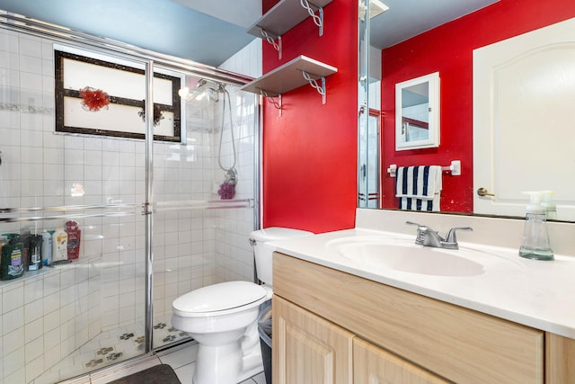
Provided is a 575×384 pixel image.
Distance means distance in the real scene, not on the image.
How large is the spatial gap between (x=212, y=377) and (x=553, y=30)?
6.28 feet

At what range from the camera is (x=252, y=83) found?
5.41 feet

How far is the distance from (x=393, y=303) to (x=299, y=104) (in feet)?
4.31

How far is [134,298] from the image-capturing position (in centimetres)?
180

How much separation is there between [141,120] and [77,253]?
910mm

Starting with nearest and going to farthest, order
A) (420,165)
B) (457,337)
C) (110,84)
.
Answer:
(457,337)
(420,165)
(110,84)

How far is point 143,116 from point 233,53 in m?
1.05

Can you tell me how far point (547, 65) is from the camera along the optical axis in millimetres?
822

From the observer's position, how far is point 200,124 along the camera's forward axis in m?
1.97

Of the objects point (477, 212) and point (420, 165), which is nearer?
point (477, 212)

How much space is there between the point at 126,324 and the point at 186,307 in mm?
815

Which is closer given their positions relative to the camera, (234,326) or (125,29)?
(234,326)

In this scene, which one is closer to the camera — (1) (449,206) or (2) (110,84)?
(1) (449,206)

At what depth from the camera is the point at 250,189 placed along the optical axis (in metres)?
2.06

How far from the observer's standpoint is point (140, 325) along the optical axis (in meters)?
1.73

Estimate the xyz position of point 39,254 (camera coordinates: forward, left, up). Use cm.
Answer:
(156, 141, -36)

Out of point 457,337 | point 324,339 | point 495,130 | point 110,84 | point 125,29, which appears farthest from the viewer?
point 125,29

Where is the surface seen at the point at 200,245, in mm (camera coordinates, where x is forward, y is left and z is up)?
(2127, 672, -418)

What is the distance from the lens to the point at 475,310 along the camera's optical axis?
0.48 metres

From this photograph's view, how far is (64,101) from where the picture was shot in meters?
1.58

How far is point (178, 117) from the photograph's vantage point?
1.89 meters

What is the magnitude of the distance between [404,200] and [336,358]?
27.7 inches

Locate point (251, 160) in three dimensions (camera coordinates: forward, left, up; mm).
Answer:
(2049, 272, 235)
